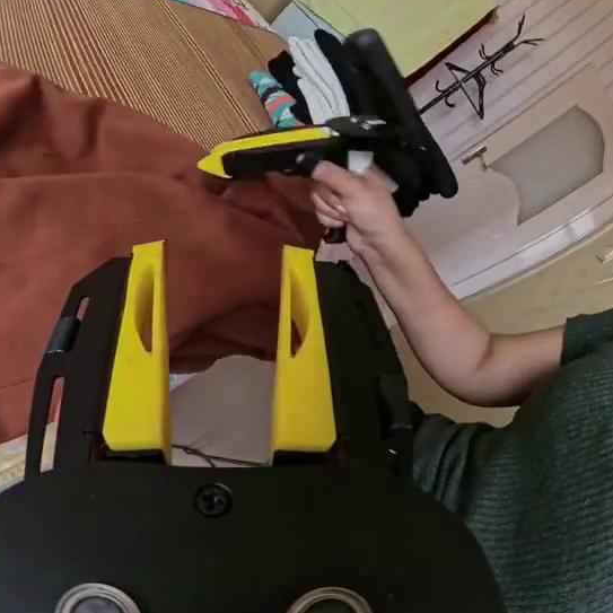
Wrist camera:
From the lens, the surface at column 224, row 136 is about 56 cm away.
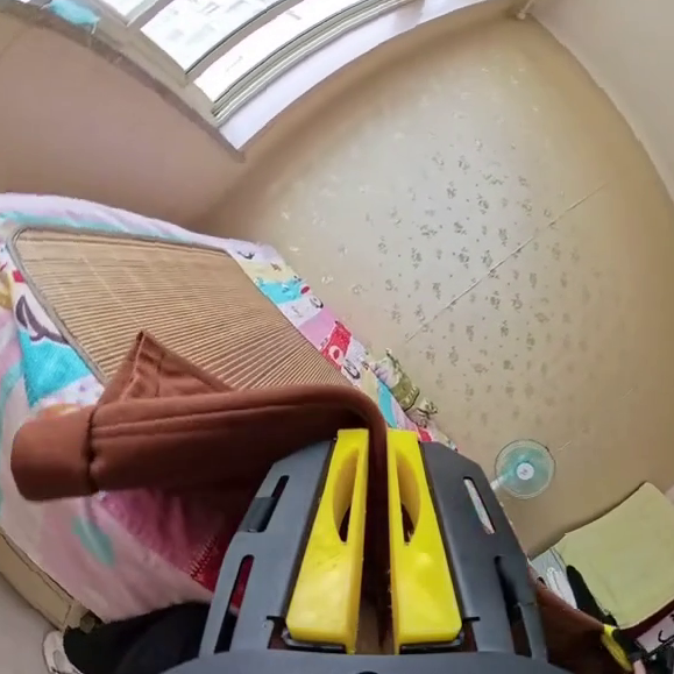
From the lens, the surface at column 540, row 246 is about 185 cm away.
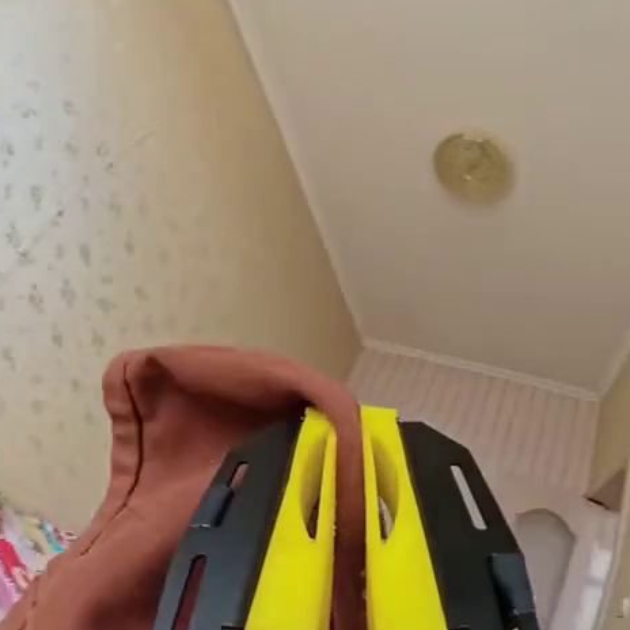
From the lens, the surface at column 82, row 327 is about 161 cm away.
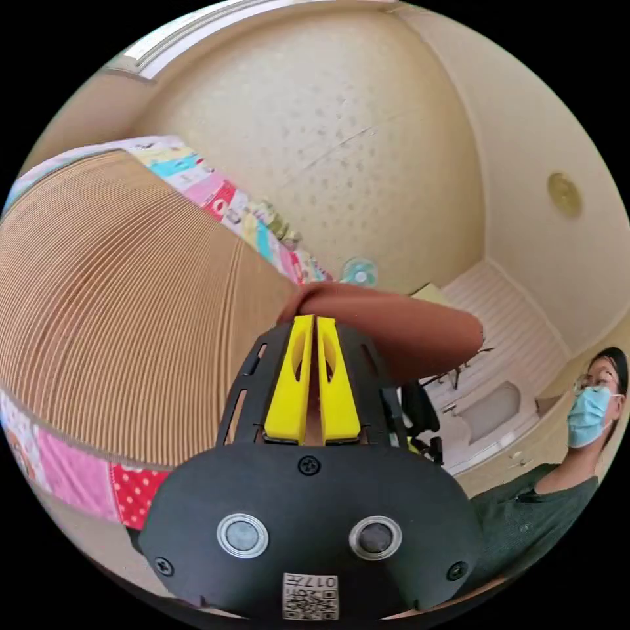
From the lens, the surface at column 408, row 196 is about 154 cm away.
